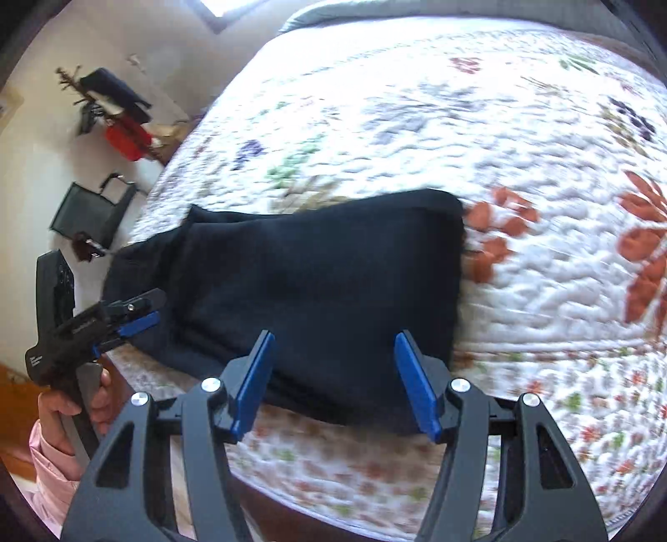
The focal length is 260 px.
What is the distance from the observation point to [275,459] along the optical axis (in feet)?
0.55

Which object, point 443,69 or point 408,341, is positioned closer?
point 408,341

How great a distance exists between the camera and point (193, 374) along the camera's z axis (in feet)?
0.72

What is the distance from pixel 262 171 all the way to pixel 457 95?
28.5 centimetres

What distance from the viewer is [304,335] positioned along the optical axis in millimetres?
171

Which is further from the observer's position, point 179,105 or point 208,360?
point 179,105

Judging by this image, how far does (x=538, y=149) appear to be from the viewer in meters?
0.16

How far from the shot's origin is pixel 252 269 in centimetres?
21.5

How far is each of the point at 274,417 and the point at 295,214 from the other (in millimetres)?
173

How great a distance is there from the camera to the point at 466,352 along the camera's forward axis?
0.491 ft

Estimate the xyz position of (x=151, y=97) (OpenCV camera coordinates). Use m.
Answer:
(-1.802, -1.723, 1.553)

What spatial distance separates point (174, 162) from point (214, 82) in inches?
73.21

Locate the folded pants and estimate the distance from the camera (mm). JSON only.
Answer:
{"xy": [316, 282], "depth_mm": 180}

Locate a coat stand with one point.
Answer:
[112,112]

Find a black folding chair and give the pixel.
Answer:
(92, 209)

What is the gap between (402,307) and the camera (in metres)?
0.15

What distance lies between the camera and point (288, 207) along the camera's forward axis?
0.27m

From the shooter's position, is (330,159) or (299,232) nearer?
(299,232)

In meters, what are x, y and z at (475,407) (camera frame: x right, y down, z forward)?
(0.042, 0.040, 0.061)

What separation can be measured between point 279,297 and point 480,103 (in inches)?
11.82
